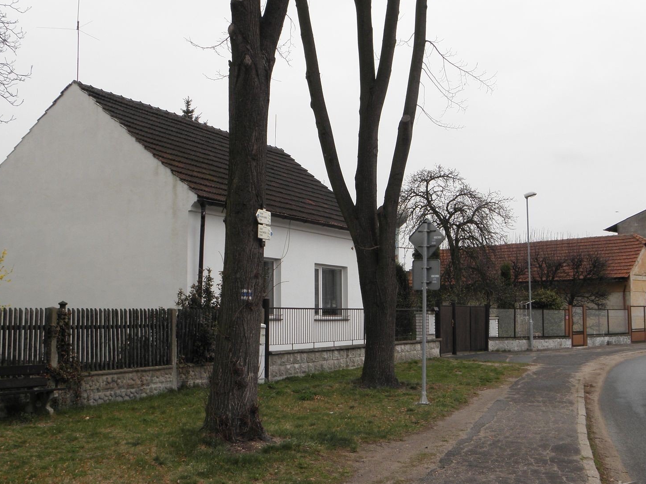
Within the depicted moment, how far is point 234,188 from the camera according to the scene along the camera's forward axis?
813cm

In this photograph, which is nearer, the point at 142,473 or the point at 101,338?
the point at 142,473

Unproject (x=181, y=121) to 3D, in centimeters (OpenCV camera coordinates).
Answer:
(-376, -322, 1919)

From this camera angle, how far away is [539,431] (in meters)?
9.65

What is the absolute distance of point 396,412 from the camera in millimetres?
10875

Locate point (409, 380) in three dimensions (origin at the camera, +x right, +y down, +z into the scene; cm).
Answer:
(186, 299, 1543)

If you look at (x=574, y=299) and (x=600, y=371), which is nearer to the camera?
(x=600, y=371)

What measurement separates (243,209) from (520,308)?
83.6ft

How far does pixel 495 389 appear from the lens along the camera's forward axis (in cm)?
1456

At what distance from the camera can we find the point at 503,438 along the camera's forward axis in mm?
9069

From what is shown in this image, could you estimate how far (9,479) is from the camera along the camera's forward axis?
21.5 ft

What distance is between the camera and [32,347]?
34.7 feet

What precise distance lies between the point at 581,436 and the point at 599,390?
6582 millimetres

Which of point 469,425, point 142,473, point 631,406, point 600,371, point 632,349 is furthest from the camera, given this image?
point 632,349

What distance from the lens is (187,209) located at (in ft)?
48.8

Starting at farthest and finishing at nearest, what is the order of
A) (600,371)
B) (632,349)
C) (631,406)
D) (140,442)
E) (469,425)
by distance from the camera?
(632,349) → (600,371) → (631,406) → (469,425) → (140,442)

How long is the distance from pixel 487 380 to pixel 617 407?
3.73m

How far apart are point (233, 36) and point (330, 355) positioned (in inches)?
396

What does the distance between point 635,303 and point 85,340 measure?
120 ft

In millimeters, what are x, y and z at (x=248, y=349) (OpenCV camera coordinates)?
(-831, 1192, 8007)

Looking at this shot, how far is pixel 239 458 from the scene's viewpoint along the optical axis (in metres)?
7.17

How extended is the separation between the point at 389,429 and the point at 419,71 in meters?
7.25

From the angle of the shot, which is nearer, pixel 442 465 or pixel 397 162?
pixel 442 465
